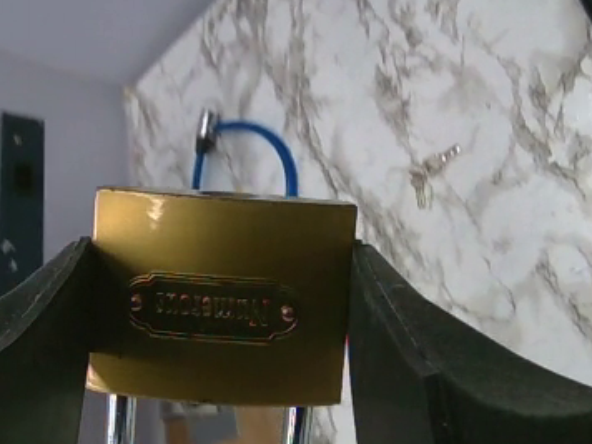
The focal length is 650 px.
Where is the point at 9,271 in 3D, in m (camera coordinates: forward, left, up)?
(0.549, 0.247, -0.043)

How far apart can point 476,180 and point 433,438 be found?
550 millimetres

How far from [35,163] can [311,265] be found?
532 millimetres

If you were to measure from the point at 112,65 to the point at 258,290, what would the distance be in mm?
1061

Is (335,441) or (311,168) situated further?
(311,168)

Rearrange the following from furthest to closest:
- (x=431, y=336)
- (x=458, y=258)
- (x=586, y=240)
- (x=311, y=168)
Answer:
(x=311, y=168)
(x=458, y=258)
(x=586, y=240)
(x=431, y=336)

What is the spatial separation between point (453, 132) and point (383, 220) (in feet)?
0.372

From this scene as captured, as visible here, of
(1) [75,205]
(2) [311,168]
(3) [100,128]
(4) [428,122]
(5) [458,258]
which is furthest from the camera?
(3) [100,128]

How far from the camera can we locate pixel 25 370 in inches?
3.62

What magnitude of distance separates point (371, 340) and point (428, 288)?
0.521 metres

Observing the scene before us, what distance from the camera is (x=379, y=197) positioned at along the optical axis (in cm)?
68.3

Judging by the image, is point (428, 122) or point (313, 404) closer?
point (313, 404)

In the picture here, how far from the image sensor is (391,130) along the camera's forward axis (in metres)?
0.683

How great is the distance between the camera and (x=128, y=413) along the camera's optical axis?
0.481ft

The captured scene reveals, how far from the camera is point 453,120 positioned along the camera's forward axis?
2.072ft

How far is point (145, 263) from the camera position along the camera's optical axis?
13.8 cm

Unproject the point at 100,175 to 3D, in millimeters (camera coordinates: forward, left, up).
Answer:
(1050, 321, 77)

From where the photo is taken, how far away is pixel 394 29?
2.309 feet

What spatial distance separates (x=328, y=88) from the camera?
0.764 metres

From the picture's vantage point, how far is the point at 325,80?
0.771m

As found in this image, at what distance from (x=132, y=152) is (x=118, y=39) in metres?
0.191

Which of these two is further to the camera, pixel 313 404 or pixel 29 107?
pixel 29 107

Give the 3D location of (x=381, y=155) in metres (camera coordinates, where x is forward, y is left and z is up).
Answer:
(0.690, -0.089, 0.071)
